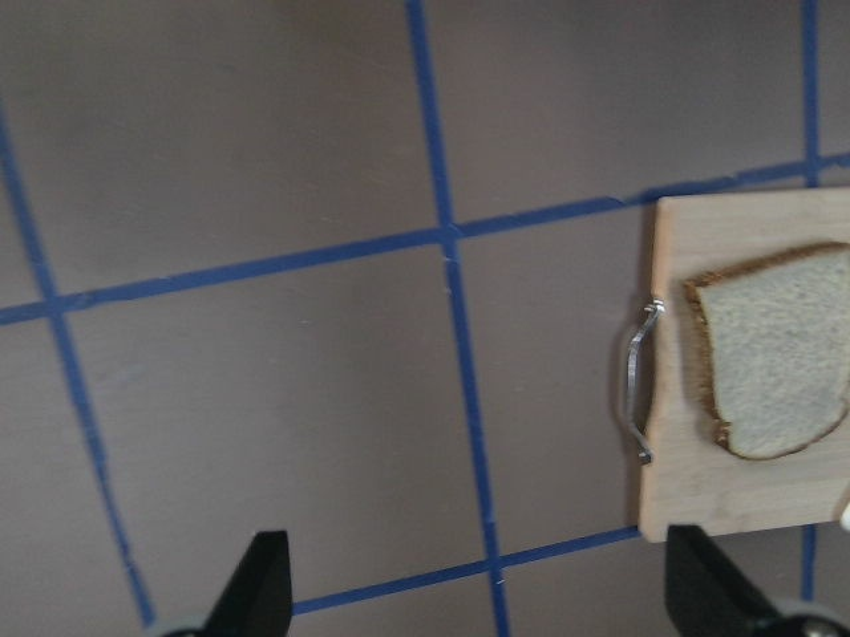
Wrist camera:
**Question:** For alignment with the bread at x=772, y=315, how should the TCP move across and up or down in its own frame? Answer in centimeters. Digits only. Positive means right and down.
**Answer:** (+21, -4)

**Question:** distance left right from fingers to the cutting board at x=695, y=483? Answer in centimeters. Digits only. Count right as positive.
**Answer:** +18

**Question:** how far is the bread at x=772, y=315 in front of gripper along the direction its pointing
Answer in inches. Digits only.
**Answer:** 9

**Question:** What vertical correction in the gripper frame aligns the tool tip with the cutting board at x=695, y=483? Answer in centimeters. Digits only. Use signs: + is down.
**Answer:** +8

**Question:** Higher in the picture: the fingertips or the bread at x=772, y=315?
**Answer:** the bread at x=772, y=315

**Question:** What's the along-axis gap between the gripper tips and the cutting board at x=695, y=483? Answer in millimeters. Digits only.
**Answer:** 267

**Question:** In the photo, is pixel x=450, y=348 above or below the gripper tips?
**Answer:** above

